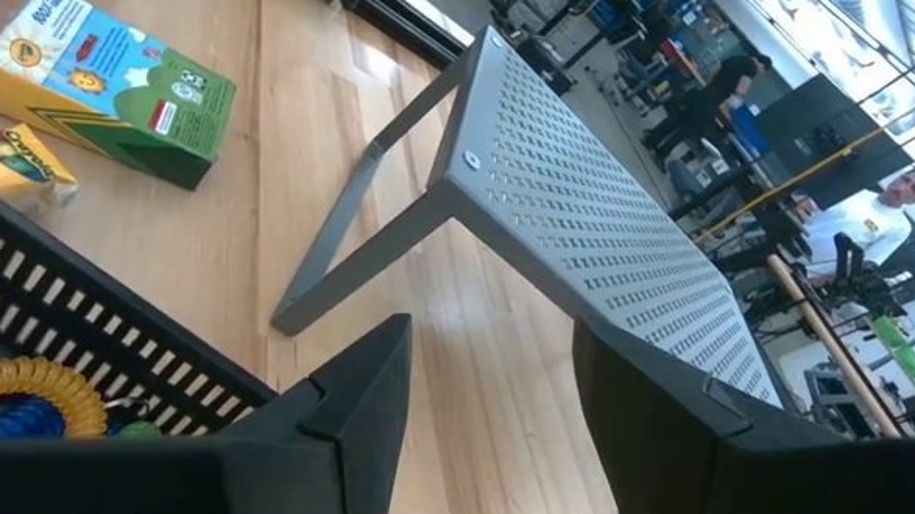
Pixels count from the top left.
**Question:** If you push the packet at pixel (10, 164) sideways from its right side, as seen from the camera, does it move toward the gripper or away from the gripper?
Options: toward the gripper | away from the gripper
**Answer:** away from the gripper

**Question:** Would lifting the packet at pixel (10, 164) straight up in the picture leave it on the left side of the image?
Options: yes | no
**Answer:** yes

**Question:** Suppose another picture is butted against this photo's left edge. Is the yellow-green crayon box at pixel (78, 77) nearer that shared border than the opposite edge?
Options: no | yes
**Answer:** yes

